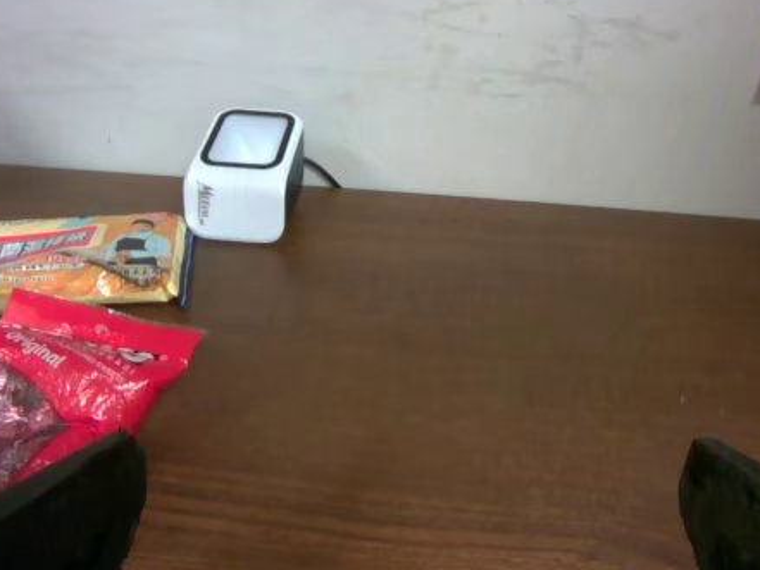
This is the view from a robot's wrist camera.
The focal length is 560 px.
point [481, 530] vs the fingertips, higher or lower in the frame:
lower
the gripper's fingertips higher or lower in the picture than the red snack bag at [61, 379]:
lower
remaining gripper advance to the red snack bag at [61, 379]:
6.1 inches
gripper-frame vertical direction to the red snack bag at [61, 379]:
down
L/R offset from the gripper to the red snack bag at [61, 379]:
left: 7.0 inches
